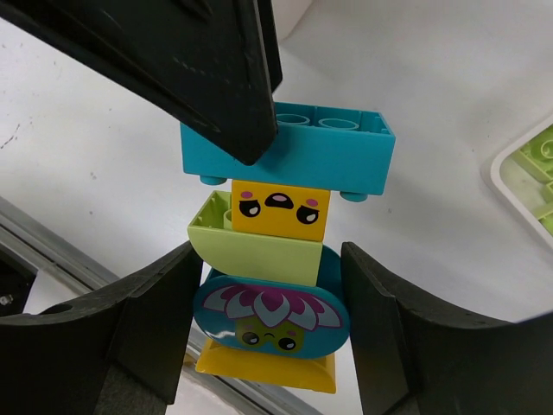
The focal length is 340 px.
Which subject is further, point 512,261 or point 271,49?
point 512,261

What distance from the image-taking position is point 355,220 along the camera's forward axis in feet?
0.967

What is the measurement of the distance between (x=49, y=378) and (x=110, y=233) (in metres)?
0.338

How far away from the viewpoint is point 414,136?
278 millimetres

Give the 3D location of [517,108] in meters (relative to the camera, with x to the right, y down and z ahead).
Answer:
(0.179, -0.074, 0.258)

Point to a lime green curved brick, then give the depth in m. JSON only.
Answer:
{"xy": [260, 254], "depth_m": 0.120}

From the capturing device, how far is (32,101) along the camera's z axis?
0.378m

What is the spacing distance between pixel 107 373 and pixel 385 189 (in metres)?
0.253

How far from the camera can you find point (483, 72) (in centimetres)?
26.3

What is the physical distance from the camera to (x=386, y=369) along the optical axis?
0.272ft

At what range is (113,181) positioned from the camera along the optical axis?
1.169ft

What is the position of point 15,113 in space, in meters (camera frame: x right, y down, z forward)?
(-0.310, -0.105, 0.386)

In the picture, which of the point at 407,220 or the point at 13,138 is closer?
the point at 407,220

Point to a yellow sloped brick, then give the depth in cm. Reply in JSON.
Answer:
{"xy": [269, 373], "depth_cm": 14.5}

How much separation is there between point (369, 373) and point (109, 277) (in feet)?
1.126

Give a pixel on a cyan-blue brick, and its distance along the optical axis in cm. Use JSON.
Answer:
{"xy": [298, 151], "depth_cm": 10.3}

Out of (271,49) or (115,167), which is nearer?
(271,49)

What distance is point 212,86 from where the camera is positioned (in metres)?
0.084

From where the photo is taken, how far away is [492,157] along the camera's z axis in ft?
0.867

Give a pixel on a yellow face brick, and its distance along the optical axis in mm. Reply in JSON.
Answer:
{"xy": [281, 208], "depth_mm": 112}
